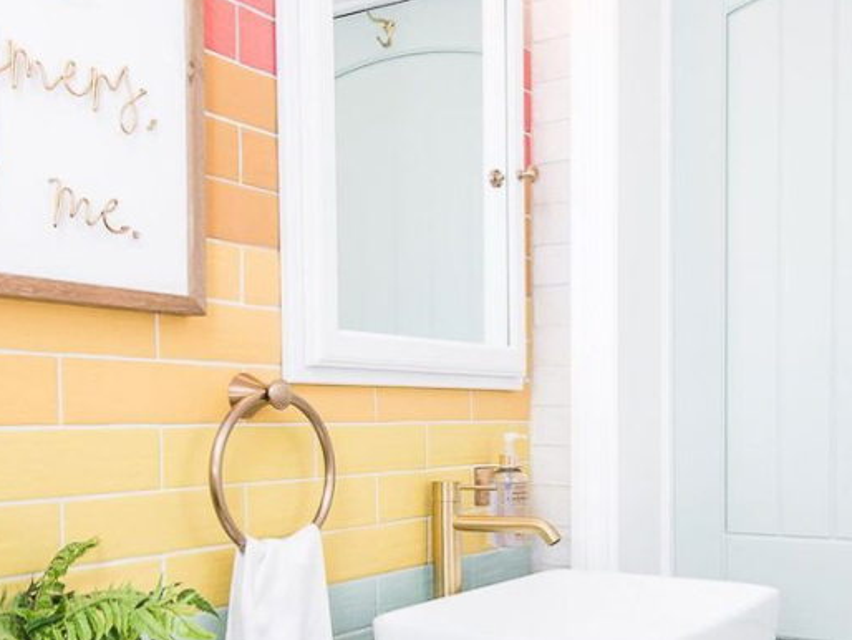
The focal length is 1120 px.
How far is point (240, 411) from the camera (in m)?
1.267
